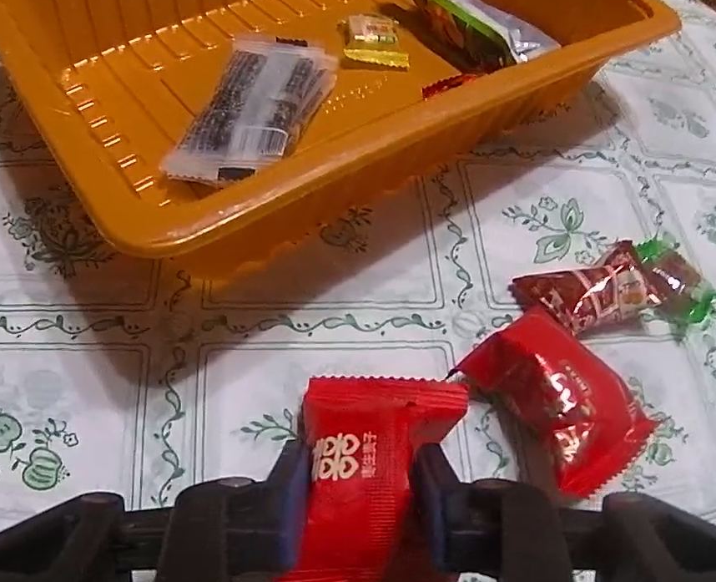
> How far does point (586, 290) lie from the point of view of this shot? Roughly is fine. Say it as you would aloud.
Twenty-one centimetres.
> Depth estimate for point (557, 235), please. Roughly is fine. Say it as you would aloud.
Twenty-four centimetres.
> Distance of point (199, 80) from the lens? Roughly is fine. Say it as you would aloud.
Twenty-seven centimetres.
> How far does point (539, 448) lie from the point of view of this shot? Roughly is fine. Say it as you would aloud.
Nineteen centimetres.
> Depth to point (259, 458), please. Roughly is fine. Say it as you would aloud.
Eighteen centimetres.
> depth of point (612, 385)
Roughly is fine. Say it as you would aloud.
Seventeen centimetres.
